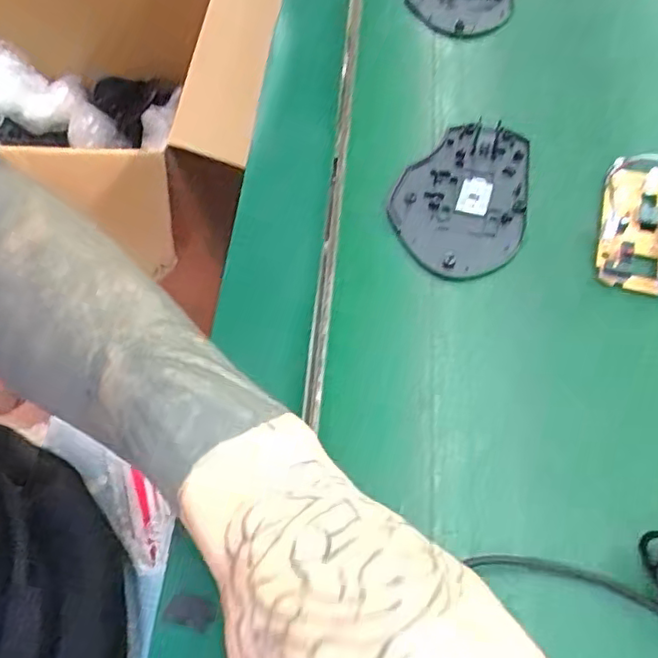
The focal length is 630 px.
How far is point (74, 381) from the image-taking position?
23.9 centimetres

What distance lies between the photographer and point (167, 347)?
23.9 cm

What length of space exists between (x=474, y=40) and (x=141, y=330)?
320mm

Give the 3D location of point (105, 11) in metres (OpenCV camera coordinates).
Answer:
(-0.335, -0.476, 0.941)

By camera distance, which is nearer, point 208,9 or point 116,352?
point 116,352

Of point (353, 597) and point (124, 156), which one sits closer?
point (353, 597)

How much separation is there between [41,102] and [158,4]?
0.235m

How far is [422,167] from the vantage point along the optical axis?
1.196 feet

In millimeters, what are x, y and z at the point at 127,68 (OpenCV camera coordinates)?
(-322, -416, 1001)

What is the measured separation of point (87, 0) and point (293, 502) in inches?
38.90

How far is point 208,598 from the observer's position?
24.9 cm

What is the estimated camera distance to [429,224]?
1.138ft

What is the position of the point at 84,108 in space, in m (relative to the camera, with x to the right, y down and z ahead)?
(-0.371, -0.335, 0.953)

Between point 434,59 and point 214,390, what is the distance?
11.72 inches

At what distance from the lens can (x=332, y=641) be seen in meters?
0.165

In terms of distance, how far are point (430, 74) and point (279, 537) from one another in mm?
336

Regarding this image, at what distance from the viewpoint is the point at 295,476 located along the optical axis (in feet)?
0.682

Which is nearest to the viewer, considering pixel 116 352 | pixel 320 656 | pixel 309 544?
pixel 320 656

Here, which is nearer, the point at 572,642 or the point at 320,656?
the point at 320,656

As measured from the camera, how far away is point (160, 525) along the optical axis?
415 mm

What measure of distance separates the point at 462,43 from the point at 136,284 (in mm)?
292

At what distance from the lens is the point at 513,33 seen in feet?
1.416

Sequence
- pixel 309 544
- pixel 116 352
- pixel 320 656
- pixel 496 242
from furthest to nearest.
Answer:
pixel 496 242
pixel 116 352
pixel 309 544
pixel 320 656
